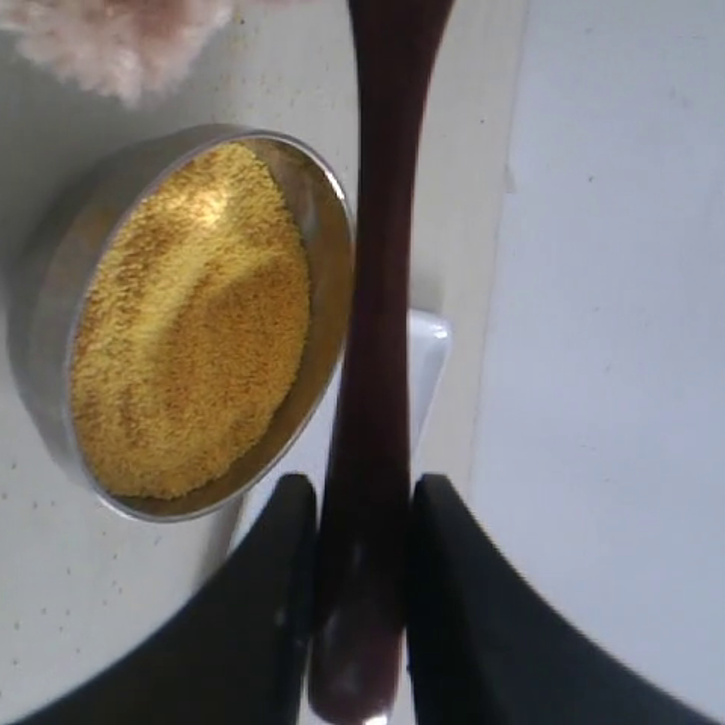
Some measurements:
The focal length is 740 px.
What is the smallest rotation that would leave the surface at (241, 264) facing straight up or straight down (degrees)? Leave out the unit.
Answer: 15
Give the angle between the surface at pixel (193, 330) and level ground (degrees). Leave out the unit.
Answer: 22
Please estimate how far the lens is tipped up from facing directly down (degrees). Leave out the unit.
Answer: 61
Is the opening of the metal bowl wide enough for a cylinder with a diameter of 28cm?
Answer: Nope.
